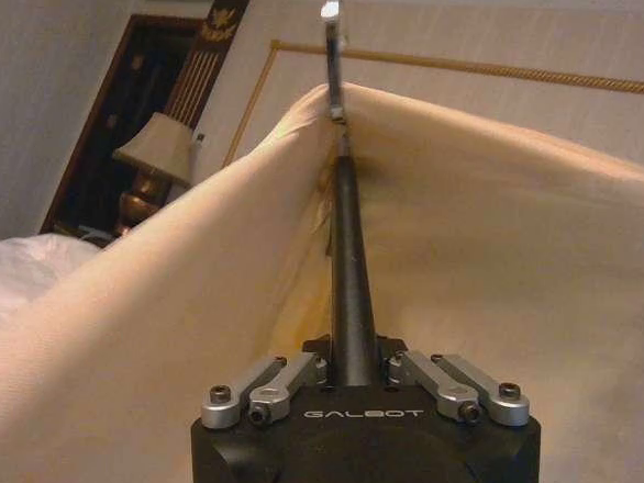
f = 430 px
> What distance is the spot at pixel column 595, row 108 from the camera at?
1.662 m
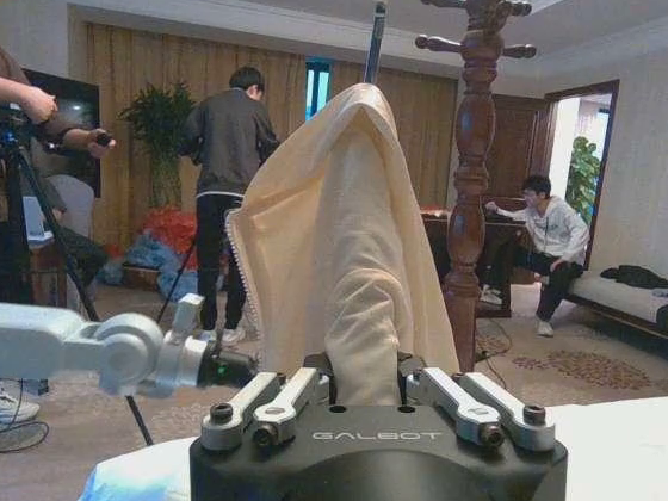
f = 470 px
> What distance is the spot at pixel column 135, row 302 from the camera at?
3.499 m
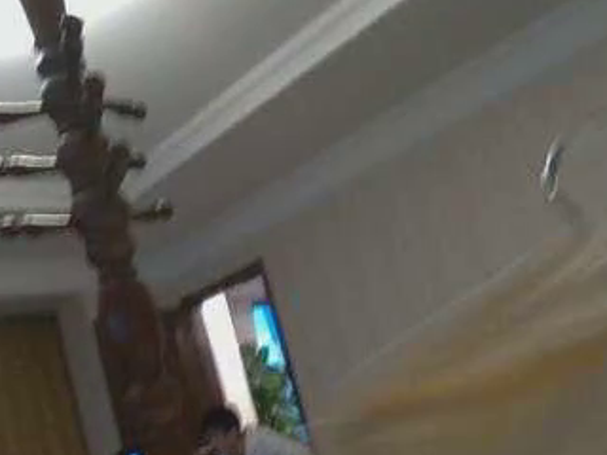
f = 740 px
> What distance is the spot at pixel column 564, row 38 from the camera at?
3.751 m
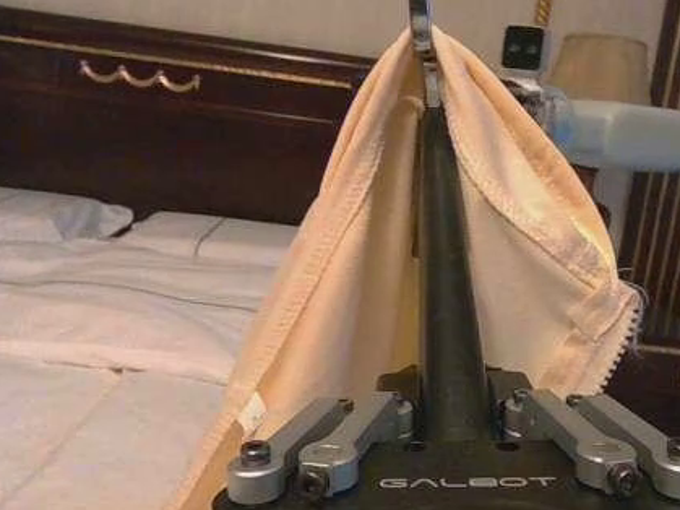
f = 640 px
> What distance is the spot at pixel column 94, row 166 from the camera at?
1.996 m
